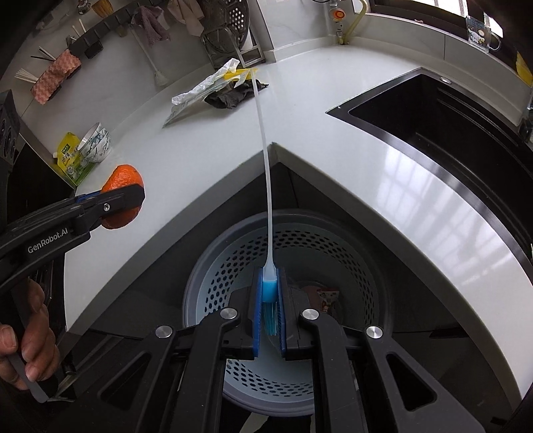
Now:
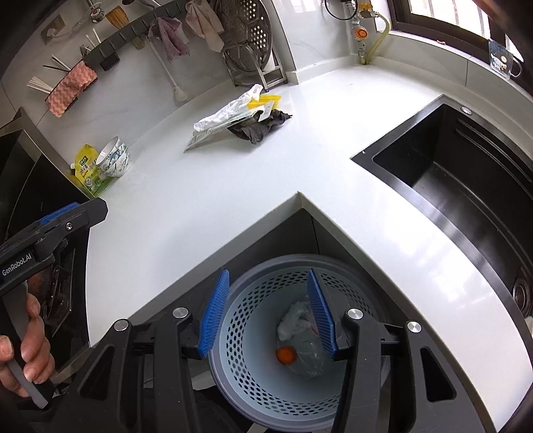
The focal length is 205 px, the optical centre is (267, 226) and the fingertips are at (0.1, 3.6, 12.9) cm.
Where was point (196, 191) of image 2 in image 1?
[171, 157]
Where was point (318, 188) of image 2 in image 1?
[293, 137]
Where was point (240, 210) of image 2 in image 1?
[213, 166]
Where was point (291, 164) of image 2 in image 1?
[266, 121]
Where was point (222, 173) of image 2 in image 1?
[198, 138]
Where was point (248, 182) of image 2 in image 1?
[222, 141]
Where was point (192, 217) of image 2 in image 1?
[166, 180]
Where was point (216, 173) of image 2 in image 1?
[192, 139]
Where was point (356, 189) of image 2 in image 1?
[333, 135]
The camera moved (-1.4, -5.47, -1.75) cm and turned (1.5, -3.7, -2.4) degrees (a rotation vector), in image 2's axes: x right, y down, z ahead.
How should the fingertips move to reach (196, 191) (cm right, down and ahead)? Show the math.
Same point in image 1: (171, 157)
Lens distortion: too large to triangulate
Depth by eye ≈ 33.7 cm
Right of the camera ≈ -12.4 cm
Down from the camera ≈ -6.2 cm
From the fingertips = (right, down, depth) − fingertips = (-12.4, -6.2, 33.7) − (0.1, 3.6, 12.9) = (-12.5, -9.8, 20.8) cm
Between the fingers? no
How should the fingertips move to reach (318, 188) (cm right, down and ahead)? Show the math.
Same point in image 1: (293, 137)
Lens distortion: too large to triangulate
Depth by eye ≈ 26.0 cm
Right of the camera ≈ 6.7 cm
Down from the camera ≈ -5.1 cm
From the fingertips = (right, down, depth) − fingertips = (6.7, -5.1, 26.0) − (0.1, 3.6, 12.9) = (6.6, -8.7, 13.1) cm
Between the fingers? no
